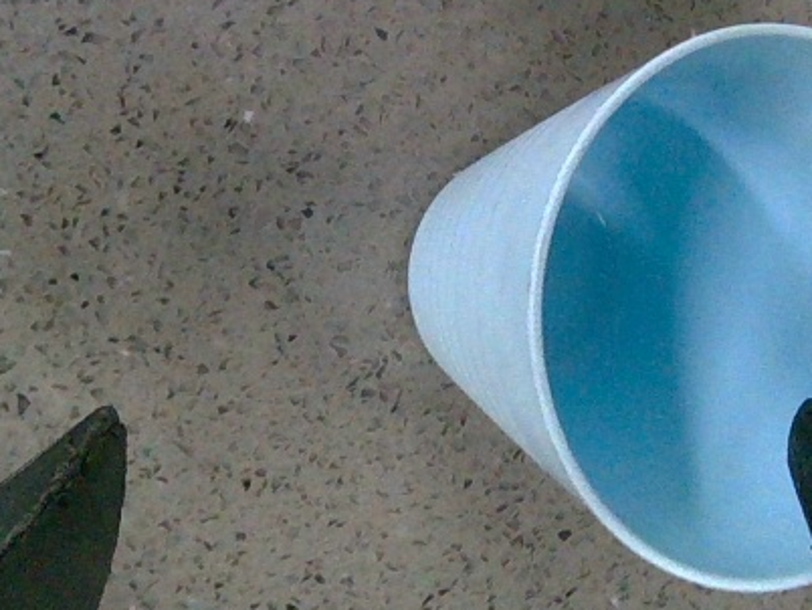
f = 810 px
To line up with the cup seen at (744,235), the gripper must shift right.
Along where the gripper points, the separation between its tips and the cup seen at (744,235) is 5.8 centimeters.
